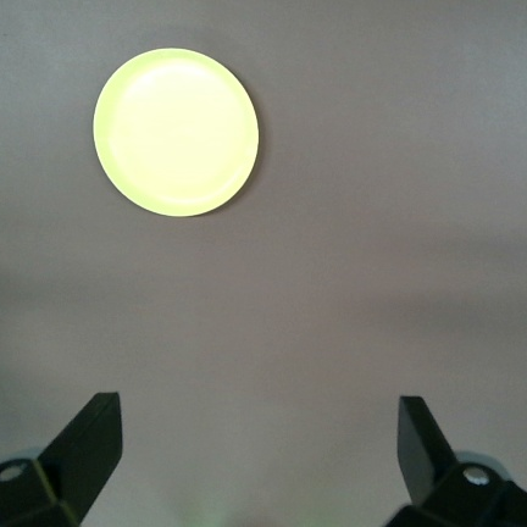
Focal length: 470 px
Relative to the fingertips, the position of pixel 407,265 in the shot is higher.
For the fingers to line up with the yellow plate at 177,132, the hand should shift 12.1 cm left.
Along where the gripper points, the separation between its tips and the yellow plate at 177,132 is 39.6 cm.
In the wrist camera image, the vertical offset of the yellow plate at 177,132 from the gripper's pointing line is 13.4 cm up.
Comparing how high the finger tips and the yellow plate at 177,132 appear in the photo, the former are lower.
